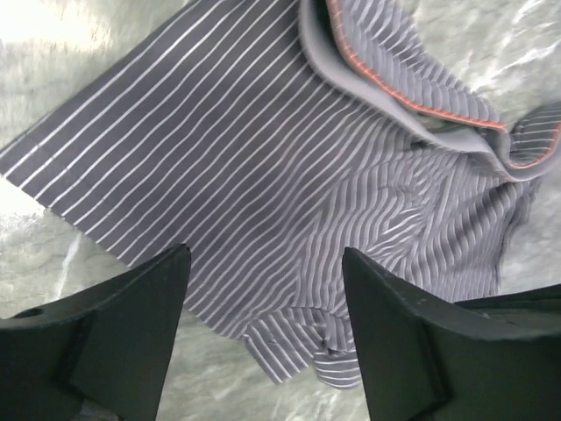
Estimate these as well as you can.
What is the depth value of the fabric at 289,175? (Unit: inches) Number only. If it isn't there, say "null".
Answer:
7.7
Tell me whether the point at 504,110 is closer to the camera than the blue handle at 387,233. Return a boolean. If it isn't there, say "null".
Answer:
null
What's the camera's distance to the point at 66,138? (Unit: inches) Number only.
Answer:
5.6
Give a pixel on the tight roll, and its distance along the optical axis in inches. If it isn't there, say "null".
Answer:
null
